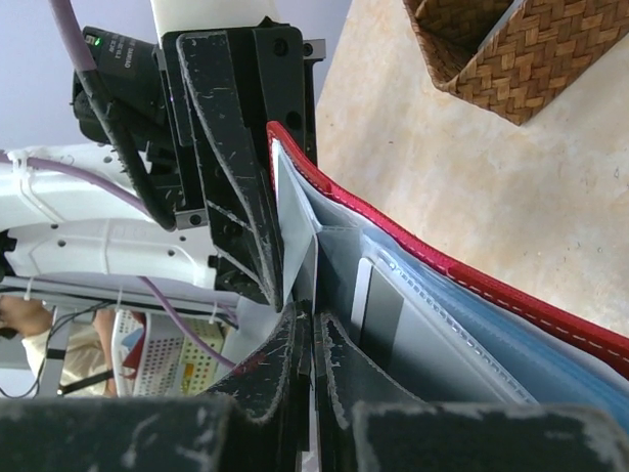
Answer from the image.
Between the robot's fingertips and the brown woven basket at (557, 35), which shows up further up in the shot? the brown woven basket at (557, 35)
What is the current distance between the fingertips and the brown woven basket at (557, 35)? about 24 cm
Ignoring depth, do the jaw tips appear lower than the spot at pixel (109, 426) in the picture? no
